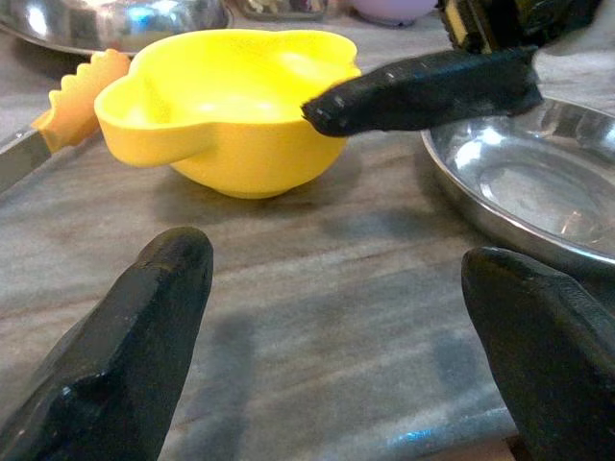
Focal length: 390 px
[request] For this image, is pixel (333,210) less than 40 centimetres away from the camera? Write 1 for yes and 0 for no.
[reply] 1
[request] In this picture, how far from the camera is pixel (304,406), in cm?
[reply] Looks like 12.9 centimetres.
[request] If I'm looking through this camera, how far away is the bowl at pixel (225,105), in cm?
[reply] About 22.3 centimetres.
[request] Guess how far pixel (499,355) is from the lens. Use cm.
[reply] I'd estimate 8.3 centimetres.
